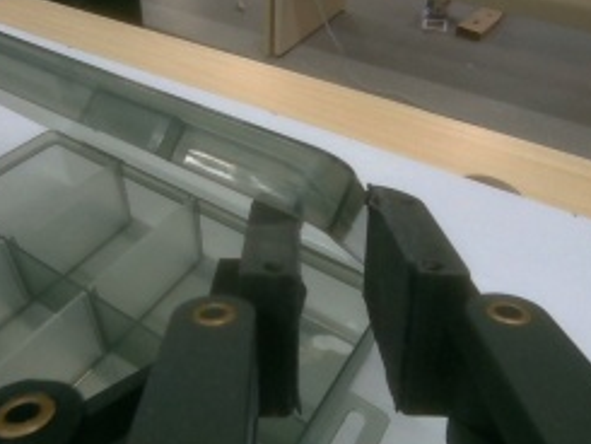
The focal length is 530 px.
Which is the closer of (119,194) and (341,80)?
(119,194)

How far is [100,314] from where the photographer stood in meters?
0.204

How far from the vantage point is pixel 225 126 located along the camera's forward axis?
94 mm

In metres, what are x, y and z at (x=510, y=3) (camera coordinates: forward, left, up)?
(1.425, -0.593, 0.604)

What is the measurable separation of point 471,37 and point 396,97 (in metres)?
0.623

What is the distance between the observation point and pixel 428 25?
83.33 inches

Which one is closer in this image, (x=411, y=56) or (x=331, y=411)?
(x=331, y=411)

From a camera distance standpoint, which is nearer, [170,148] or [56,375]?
[170,148]

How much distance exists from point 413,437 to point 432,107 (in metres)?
1.564

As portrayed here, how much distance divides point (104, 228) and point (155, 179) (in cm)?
3.9

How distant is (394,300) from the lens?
0.256 feet

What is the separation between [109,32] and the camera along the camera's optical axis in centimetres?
49.7

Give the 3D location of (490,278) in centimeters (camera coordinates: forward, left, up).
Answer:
(26.7, -9.8, -2.8)

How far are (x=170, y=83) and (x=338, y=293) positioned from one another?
0.235 m

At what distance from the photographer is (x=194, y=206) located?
9.44 inches

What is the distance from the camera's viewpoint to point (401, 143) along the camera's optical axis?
0.385m

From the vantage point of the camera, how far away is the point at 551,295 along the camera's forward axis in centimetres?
26.1

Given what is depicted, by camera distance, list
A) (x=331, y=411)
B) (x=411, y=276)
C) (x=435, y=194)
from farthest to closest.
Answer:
1. (x=435, y=194)
2. (x=331, y=411)
3. (x=411, y=276)

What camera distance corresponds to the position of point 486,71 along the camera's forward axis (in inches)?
73.18

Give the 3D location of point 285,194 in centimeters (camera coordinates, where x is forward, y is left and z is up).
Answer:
(9.0, 0.2, 0.5)

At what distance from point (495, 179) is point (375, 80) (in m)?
1.468

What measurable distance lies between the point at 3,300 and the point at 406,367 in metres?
0.209

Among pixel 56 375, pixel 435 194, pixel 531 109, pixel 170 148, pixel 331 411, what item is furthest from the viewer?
pixel 531 109
